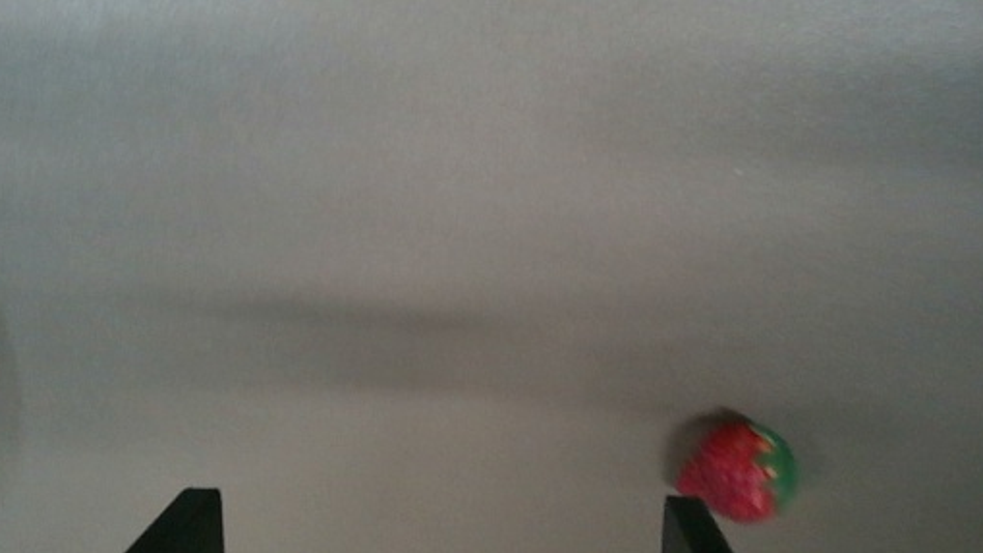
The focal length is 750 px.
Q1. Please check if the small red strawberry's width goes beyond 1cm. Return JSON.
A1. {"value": true}

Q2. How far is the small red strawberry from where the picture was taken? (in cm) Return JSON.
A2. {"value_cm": 23.7}

